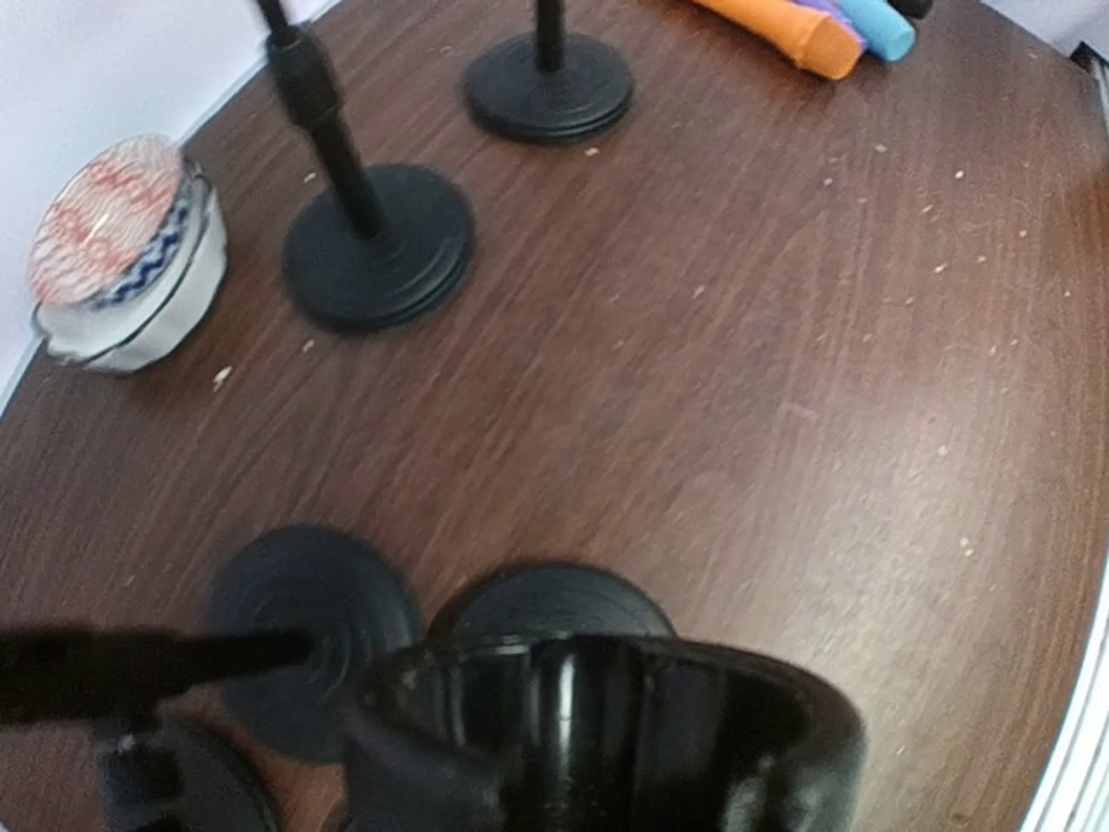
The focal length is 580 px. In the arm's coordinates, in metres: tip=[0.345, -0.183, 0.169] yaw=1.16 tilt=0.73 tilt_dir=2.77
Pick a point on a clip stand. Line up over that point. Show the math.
Clip stand: pixel (544, 87)
Going straight down, the gripper lands at: (585, 660)
Offset right in the picture: about -0.025 m
Offset up in the picture: about 0.325 m
Picture right, in the arm's axes = (cos(yaw), sin(yaw)) = (cos(1.16), sin(1.16)) = (0.399, 0.917)
Picture up, in the arm's axes = (-sin(yaw), cos(yaw)) = (-0.917, 0.399)
Move = offset right * picture right + offset up * picture up = -0.025 * (0.399, 0.917) + 0.325 * (-0.917, 0.399) = (-0.308, 0.107) m
Target = tip + move = (0.345, -0.183) + (-0.308, 0.107) = (0.037, -0.076) m
Length of the move = sqrt((-0.308)^2 + 0.107^2) = 0.326 m
Lined up to begin with (within 0.02 m)? 0.326 >= 0.02, so no
